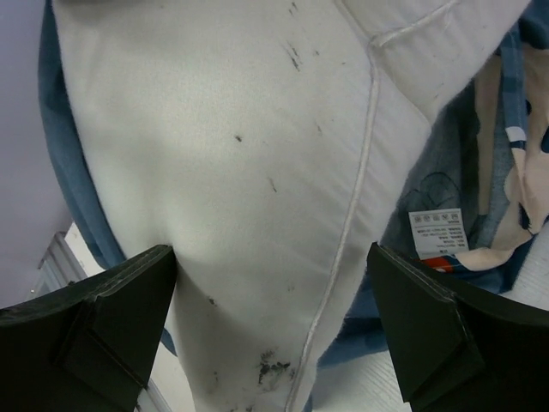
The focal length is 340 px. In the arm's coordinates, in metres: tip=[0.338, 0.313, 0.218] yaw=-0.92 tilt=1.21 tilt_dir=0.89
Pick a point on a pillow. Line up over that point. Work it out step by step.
Pillow: at (257, 172)
Where the gripper would land: (266, 247)
Offset right in the picture ≈ 0.014 m (measured in the arm's xy plane; from this camera angle, the point appears left of the landing spot)
Offset up in the picture ≈ 0.023 m
Picture right, in the arm's axes = (cos(yaw), sin(yaw)) = (cos(-0.92), sin(-0.92)) = (0.606, -0.796)
Picture up, in the arm's axes = (-sin(yaw), cos(yaw)) = (0.796, 0.606)
Move = offset right × picture right + offset up × picture up = 0.014 × (0.606, -0.796) + 0.023 × (0.796, 0.606) = (0.027, 0.003) m
Goal = tip + move = (0.338, 0.313) + (0.027, 0.003) = (0.365, 0.316) m
Distance to move = √(0.027² + 0.003²) = 0.027 m
Lined up to begin with (within 0.02 m)? 0.027 ≥ 0.02, so no
